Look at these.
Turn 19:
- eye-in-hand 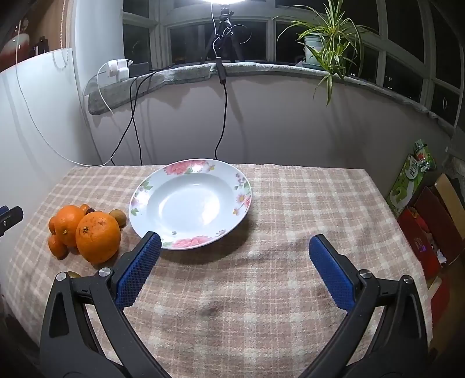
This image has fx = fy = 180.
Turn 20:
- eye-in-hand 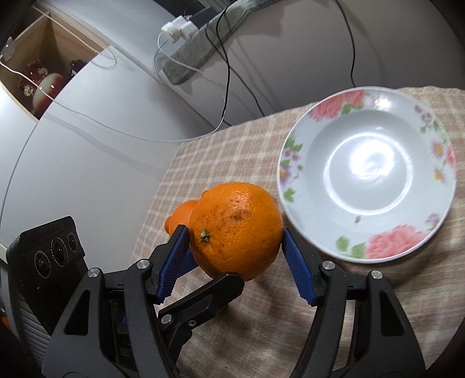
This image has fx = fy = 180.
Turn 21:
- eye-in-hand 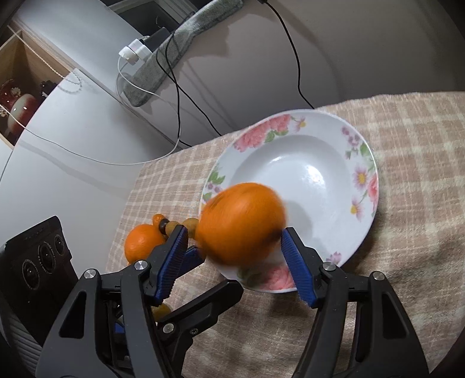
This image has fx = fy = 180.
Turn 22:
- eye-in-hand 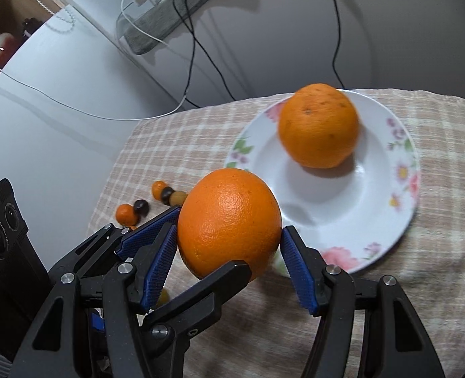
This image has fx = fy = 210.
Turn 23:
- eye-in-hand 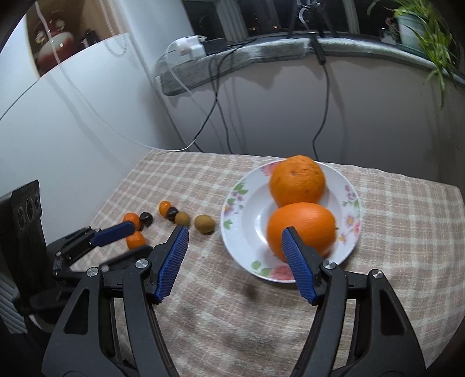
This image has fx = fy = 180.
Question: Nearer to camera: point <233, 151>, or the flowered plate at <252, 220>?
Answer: The flowered plate at <252, 220>

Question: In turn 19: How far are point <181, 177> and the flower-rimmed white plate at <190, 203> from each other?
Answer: 6 centimeters

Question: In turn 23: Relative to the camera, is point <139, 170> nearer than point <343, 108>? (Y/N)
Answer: N

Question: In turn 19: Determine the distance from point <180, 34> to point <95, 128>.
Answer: 90 centimeters

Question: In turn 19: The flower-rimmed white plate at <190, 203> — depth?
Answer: 27 centimeters

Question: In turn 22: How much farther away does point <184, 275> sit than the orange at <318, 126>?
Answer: 8 centimeters

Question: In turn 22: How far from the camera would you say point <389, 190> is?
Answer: 13 centimeters

